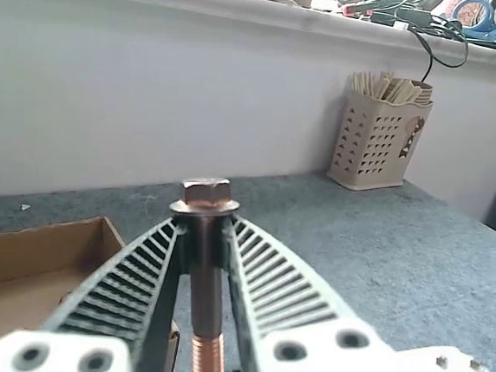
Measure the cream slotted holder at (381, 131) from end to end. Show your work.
Real span ≈ 15.4 cm
Edge pixels: (366, 189), (389, 103)
Apparent span = sqrt((389 - 366)^2 + (189 - 103)^2) = 89 px
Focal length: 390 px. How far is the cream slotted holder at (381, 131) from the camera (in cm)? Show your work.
Distance = focal length * real span / apparent span = 390 * 15.4 / 89 = 67.5 cm
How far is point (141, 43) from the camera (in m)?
0.451
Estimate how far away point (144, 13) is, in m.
0.436
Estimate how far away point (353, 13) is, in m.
0.630
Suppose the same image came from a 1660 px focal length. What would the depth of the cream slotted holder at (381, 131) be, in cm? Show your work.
Distance = focal length * real span / apparent span = 1660 * 15.4 / 89 = 287.2 cm
